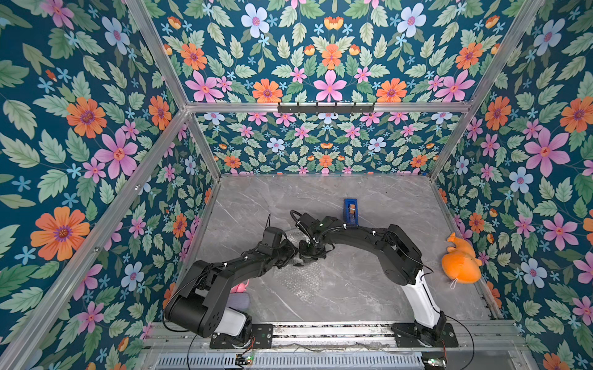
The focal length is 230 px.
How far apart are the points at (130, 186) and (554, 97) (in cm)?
124.4
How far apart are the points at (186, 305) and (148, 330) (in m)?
0.506
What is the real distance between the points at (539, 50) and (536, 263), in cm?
65.3
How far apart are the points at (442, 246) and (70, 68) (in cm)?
130.3
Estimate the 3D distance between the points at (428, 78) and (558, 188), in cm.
55.2
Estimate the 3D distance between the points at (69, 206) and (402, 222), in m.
1.108
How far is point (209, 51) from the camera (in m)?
0.797
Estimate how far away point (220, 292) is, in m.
0.449
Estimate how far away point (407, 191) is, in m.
1.155
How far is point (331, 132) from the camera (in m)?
1.062
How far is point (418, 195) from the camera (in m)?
1.143
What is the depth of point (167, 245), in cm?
87.4
